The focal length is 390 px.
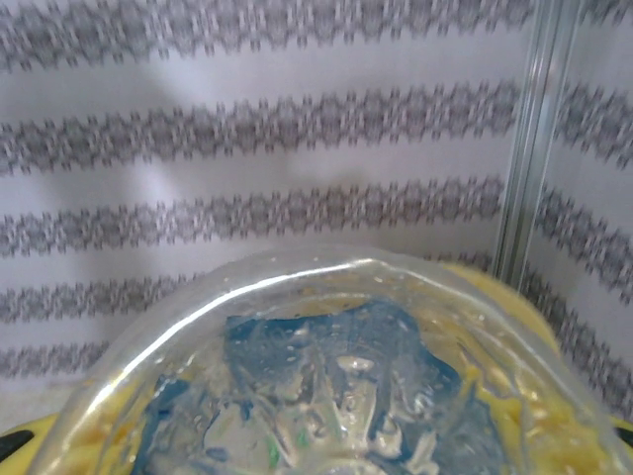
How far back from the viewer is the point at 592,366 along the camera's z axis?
1.571ft

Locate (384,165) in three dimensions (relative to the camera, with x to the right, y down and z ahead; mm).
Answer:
(100, -112, 575)

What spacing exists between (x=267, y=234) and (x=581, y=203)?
17.07 inches

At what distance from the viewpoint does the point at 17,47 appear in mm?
487

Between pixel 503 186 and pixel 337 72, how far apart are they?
30.5 cm

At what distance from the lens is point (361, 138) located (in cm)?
55.5

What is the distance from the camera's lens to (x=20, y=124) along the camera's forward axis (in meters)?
0.532

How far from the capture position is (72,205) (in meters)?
0.592

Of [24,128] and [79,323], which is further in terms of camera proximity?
[79,323]

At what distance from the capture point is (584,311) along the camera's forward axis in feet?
1.596

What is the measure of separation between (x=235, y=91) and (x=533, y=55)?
39.1cm

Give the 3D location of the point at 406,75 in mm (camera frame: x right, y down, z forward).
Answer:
(119, -221, 515)

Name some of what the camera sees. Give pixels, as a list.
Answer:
- blue label [329, 373]

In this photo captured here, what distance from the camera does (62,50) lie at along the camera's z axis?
49.1 cm

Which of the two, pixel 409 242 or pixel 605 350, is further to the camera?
pixel 409 242

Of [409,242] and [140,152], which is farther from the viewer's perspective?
[409,242]

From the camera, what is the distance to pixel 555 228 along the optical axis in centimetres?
53.1

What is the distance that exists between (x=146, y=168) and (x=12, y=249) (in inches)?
11.02
